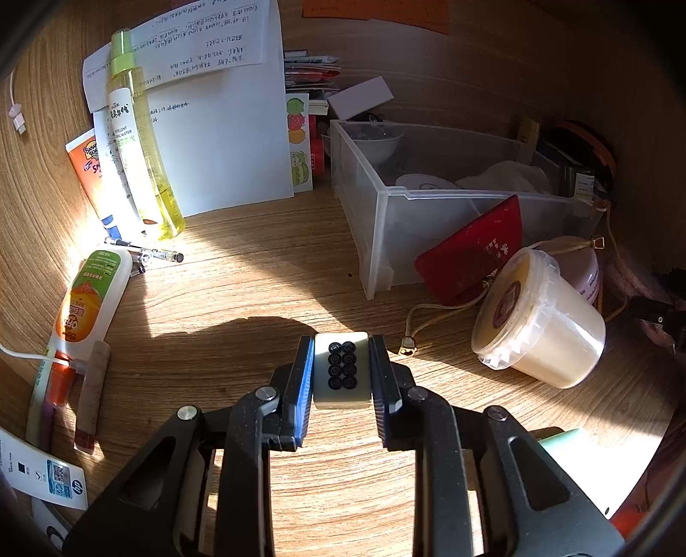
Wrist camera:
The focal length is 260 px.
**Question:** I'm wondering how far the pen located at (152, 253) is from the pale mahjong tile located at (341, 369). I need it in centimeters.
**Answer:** 20 centimeters

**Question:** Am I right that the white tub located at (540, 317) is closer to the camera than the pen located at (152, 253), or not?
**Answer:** yes

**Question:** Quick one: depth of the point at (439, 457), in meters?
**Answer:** 0.05 meters

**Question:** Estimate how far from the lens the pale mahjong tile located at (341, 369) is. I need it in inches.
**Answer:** 4 inches

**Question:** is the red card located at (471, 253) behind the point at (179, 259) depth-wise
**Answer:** no

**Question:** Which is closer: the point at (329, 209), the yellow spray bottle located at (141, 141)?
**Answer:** the yellow spray bottle located at (141, 141)

